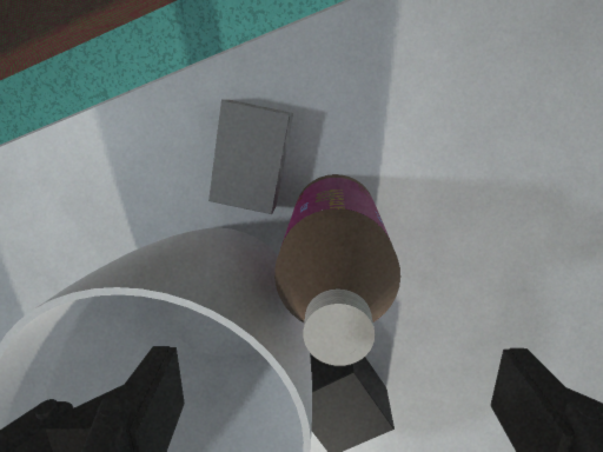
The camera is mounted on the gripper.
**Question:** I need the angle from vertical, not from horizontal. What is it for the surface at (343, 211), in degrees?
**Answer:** 0 degrees.

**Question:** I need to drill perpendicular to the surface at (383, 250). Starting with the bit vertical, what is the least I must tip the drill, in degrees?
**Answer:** 60 degrees.

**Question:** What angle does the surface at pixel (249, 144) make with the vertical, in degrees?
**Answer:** 90 degrees.

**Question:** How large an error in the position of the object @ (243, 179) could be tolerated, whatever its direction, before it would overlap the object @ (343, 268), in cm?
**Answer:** 1.6 cm.

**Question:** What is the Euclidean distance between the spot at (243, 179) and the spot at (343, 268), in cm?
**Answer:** 15.1 cm.

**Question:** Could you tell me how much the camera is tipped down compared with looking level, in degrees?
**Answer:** 72 degrees.

